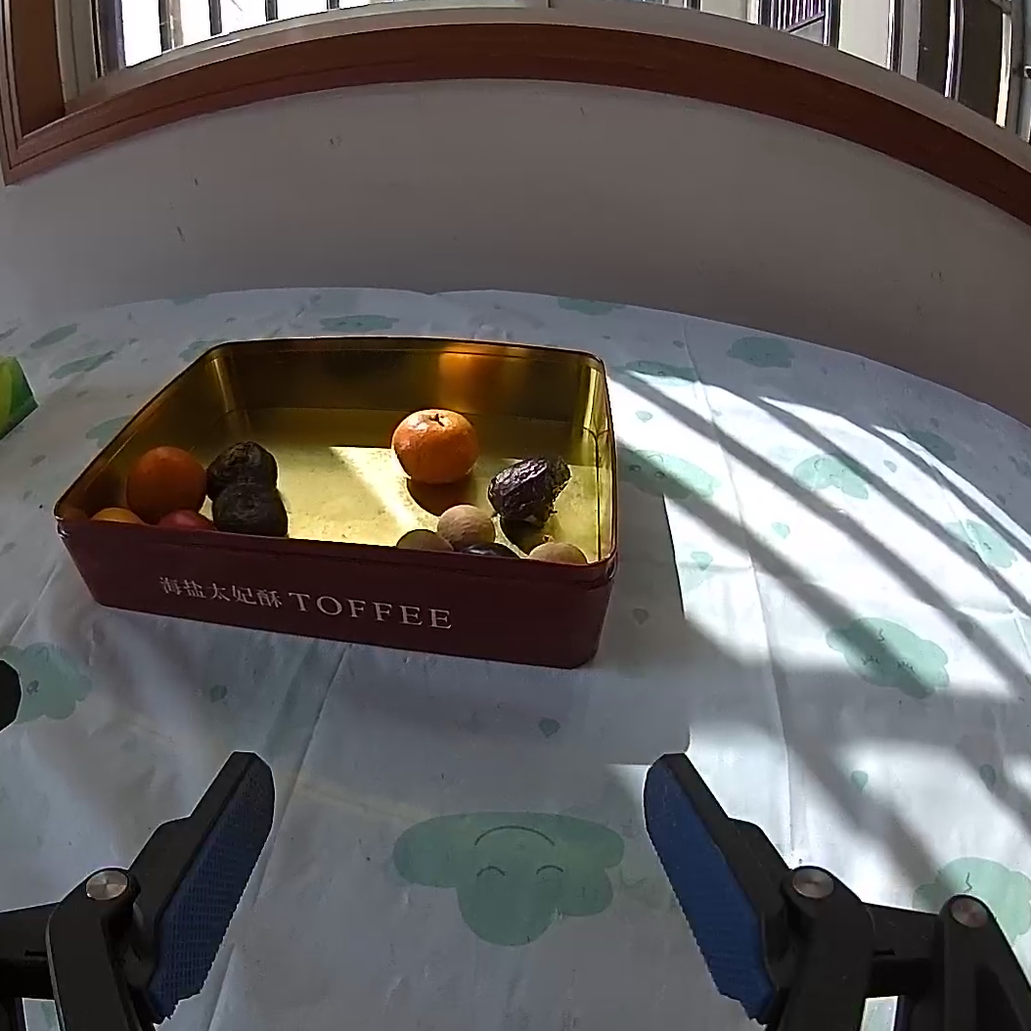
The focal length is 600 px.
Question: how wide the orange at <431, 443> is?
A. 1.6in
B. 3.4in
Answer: A

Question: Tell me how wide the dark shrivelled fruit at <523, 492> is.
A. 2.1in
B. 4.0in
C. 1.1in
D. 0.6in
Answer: C

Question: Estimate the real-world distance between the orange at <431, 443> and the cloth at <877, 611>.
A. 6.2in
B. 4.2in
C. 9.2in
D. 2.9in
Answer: C

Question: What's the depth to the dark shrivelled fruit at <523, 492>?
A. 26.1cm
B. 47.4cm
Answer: A

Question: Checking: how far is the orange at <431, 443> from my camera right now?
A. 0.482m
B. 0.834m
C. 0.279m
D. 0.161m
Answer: C

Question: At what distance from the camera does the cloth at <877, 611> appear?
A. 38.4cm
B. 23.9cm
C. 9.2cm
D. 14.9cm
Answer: B

